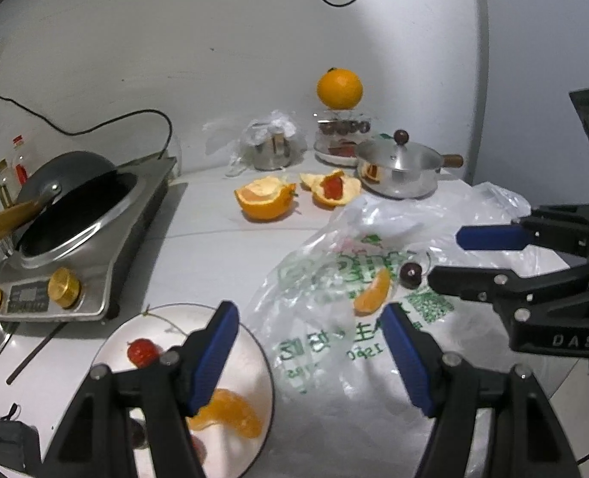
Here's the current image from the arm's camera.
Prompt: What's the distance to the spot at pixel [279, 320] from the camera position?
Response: 24.1 centimeters

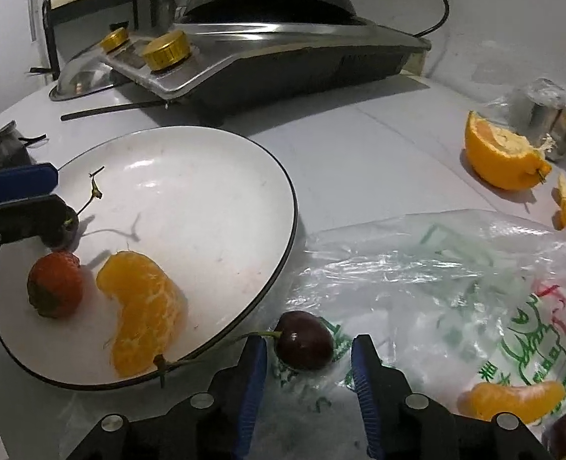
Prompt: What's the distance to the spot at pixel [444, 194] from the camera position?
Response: 22.1 centimeters

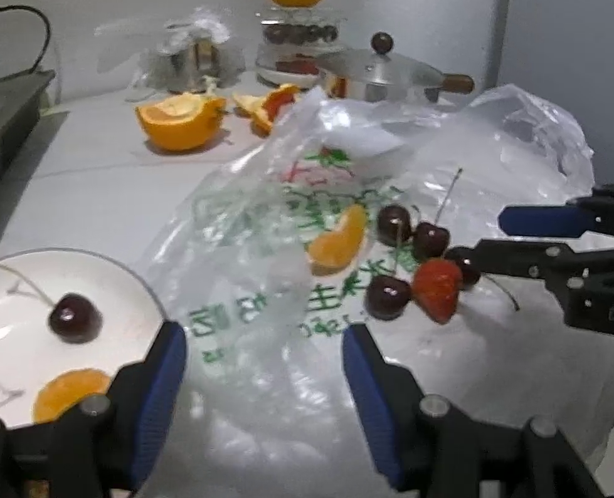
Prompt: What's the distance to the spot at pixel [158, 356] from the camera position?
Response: 9.7 centimeters

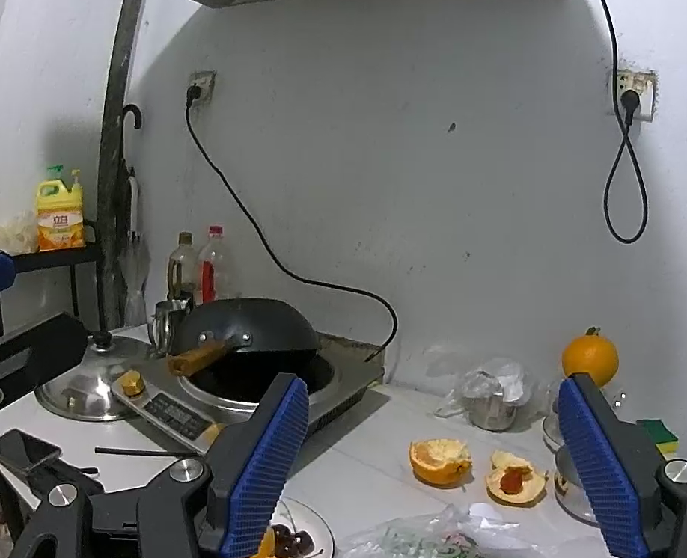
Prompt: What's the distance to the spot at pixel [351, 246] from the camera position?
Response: 96.2 centimeters

